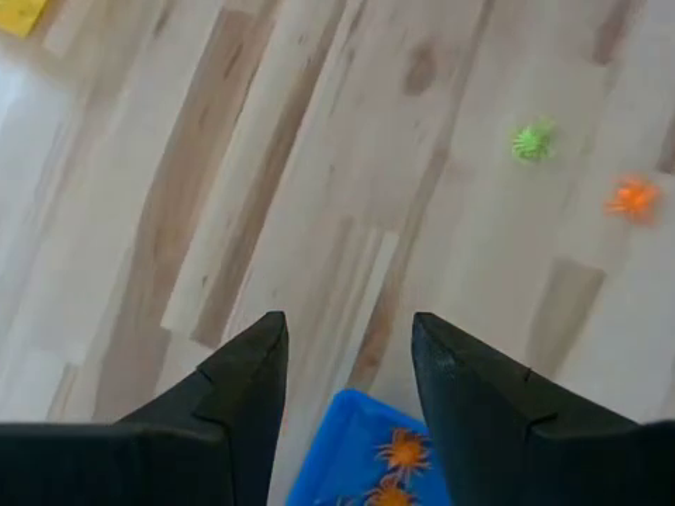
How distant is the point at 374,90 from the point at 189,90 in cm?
13.2

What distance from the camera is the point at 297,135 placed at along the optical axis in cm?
31.1

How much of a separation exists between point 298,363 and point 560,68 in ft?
0.835

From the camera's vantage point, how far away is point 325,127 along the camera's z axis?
1.016 ft

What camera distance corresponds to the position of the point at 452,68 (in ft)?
1.003

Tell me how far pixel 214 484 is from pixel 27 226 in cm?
35.0

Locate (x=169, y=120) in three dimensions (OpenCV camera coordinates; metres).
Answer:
(-0.121, -0.095, 0.320)

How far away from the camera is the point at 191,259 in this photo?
309 mm

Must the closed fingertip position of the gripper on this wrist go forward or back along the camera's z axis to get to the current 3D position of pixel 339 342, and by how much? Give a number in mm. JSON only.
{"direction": "forward", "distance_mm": 185}

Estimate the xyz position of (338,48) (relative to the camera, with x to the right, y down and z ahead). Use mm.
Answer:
(0, -141, 314)

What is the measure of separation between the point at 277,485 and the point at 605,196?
275mm

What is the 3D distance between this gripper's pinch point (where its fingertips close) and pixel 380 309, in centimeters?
18.7

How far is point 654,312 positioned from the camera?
0.280 metres

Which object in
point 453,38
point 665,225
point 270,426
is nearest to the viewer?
point 270,426

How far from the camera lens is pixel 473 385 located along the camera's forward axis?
2.98 inches

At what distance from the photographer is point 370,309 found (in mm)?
295

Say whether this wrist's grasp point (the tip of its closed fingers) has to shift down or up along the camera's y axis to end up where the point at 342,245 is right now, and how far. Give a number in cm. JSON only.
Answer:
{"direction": "up", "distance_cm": 2.5}

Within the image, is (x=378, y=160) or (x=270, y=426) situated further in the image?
(x=378, y=160)

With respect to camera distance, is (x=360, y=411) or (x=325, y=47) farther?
(x=325, y=47)

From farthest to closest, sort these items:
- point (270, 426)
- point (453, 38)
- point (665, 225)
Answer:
point (453, 38) → point (665, 225) → point (270, 426)

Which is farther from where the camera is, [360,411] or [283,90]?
[283,90]

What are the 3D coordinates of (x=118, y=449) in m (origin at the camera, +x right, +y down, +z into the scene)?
(-0.017, 0.015, 0.033)

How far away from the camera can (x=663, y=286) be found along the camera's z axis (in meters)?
0.281

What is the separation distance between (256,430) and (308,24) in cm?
31.1

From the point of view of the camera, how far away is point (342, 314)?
0.972ft

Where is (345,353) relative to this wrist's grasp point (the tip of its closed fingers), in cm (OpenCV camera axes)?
(0.0, 4.5, 18.4)
